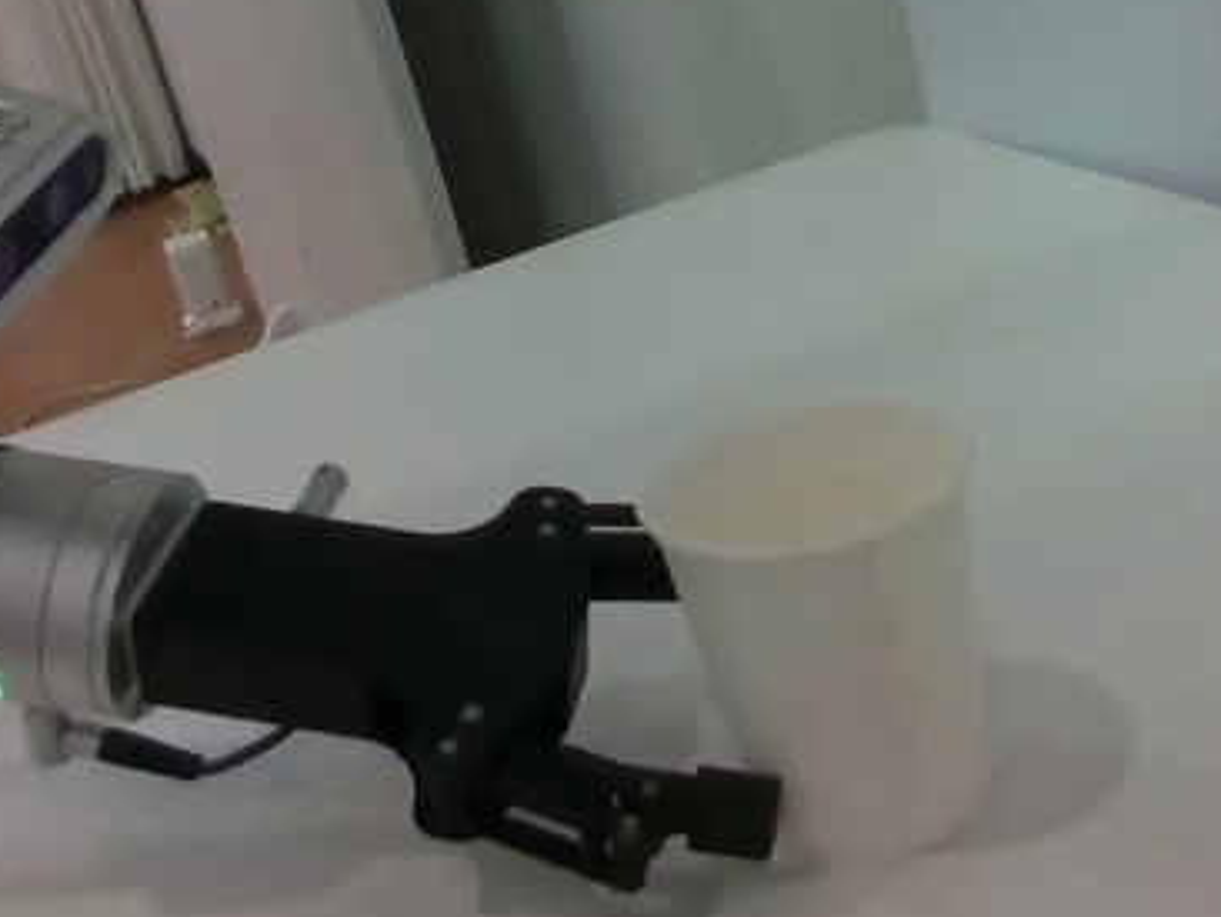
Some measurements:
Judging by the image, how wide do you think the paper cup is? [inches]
about 2.3 inches
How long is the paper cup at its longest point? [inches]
about 3.8 inches
